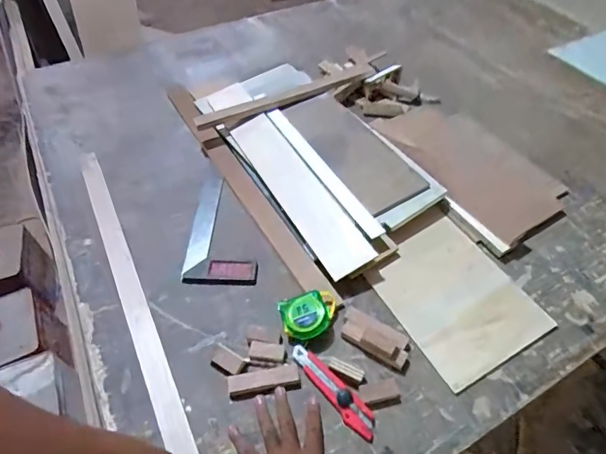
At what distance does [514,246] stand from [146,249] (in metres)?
0.666

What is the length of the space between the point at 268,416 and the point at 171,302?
249mm

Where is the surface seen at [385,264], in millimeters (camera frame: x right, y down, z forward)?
(143, 66, 728)

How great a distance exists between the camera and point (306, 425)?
55.9 centimetres

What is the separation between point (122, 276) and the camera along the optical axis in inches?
27.91

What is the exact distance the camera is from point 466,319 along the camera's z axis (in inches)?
26.08

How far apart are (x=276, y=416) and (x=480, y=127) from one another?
0.771 m

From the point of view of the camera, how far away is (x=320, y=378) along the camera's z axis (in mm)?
601

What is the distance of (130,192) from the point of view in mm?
830

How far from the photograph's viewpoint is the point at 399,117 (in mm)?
1000

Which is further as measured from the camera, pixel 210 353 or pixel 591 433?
pixel 591 433

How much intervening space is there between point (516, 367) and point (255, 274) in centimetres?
42.6

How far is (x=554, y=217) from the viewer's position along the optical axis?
79.7cm

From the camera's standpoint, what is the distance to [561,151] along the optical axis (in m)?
0.908

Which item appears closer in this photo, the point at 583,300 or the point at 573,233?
the point at 583,300

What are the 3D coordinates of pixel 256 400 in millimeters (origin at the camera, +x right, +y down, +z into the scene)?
(-64, 241, 583)

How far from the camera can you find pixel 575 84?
106.6 centimetres

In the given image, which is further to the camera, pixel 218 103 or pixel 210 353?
pixel 218 103

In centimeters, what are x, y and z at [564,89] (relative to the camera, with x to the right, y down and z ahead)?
(65.3, -34.5, 104.7)

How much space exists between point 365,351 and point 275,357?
5.28 inches

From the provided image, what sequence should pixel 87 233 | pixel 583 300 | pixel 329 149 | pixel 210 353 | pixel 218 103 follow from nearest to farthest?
pixel 210 353, pixel 583 300, pixel 87 233, pixel 329 149, pixel 218 103

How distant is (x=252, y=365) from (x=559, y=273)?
55.0 cm

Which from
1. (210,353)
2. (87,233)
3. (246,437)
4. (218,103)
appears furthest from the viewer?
(218,103)
